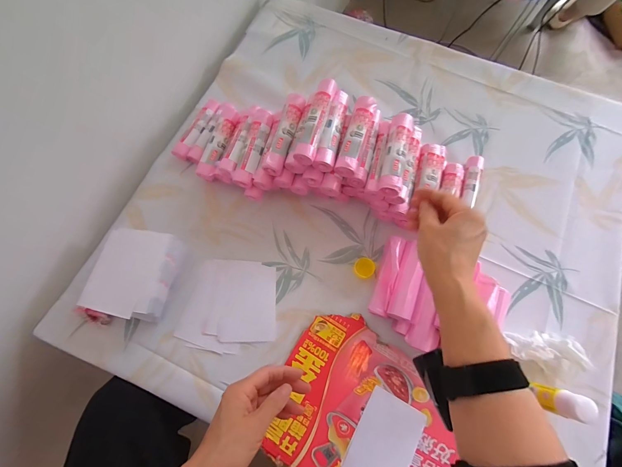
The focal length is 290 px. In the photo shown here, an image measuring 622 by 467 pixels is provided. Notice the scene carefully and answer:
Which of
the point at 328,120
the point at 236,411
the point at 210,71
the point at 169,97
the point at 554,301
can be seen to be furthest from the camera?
the point at 210,71

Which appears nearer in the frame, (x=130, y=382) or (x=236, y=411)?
(x=236, y=411)

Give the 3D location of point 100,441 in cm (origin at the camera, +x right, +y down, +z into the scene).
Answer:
(-27.0, 26.6, 37.2)

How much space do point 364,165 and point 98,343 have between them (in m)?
0.460

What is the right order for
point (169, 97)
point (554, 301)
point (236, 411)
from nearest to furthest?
point (236, 411) → point (554, 301) → point (169, 97)

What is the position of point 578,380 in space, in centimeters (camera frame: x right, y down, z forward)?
(38.5, 21.2, 41.9)

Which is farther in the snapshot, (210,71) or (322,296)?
(210,71)

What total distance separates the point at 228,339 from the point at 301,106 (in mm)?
358

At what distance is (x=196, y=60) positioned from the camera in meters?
0.560

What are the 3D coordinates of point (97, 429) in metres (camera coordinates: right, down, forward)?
(-0.276, 0.253, 0.375)

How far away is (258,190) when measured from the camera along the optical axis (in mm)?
444

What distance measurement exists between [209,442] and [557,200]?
0.619 meters

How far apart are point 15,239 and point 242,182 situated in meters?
0.283

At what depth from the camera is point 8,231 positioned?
341mm

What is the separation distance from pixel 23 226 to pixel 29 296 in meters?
0.127

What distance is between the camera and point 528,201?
1.646ft

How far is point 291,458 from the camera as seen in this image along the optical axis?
0.381m

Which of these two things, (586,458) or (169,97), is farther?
(169,97)

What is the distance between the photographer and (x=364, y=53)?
0.579m

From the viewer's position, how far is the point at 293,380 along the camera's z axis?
34.2 cm

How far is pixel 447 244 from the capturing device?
28.2cm

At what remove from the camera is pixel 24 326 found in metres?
0.432

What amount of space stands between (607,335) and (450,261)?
0.374 meters
